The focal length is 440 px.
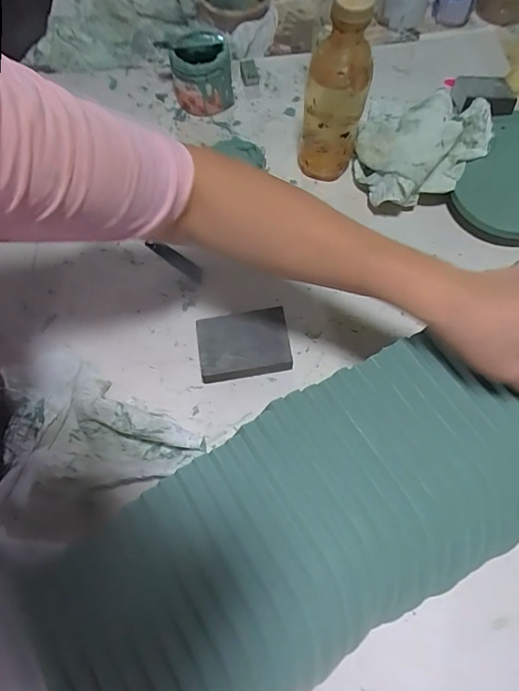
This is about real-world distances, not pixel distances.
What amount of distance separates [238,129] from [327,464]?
1.698 ft

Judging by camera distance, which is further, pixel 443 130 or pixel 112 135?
pixel 443 130

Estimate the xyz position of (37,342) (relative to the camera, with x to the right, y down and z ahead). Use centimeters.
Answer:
(-26.0, -0.4, 51.2)

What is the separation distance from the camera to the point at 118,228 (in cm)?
30.3

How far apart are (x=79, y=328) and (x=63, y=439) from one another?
0.139 meters

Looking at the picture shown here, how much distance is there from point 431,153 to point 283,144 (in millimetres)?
227

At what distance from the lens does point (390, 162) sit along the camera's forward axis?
52.9 cm

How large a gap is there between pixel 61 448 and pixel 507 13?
922 millimetres

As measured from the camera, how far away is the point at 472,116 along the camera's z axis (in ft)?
1.631

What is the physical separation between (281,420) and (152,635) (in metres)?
0.167

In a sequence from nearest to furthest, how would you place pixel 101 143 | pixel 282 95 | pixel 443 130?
pixel 101 143, pixel 443 130, pixel 282 95

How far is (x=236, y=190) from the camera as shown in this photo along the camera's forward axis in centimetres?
33.2

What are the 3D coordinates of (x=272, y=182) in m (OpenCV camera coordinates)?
(0.010, -0.124, 0.333)

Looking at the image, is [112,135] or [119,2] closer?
[112,135]

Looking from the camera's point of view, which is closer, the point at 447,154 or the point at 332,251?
the point at 332,251

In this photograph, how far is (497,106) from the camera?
58.6cm

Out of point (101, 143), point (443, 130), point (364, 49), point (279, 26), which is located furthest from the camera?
point (279, 26)

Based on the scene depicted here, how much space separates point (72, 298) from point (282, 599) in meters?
0.419

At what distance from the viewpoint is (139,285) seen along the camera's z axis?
1.789 feet

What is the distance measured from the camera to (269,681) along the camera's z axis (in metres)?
0.288

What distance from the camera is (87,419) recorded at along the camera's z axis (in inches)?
16.56

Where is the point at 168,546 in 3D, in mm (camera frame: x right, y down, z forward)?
(-64, 141, 307)

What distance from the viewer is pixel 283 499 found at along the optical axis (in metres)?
0.315
